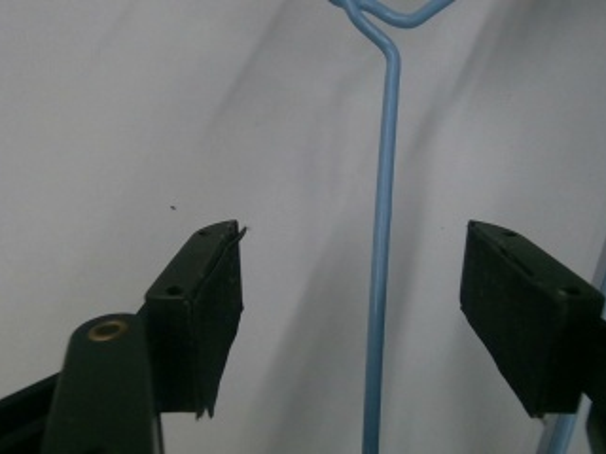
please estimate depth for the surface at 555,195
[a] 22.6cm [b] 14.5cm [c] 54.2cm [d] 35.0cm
[b] 14.5cm
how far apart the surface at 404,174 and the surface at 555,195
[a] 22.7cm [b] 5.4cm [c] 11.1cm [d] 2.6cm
[b] 5.4cm
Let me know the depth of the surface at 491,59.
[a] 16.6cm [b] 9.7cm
[a] 16.6cm
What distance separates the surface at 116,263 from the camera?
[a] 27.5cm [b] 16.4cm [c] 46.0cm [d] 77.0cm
[b] 16.4cm
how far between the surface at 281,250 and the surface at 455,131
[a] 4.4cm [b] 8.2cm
[b] 8.2cm
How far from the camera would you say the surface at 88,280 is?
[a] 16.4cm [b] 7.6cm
[a] 16.4cm
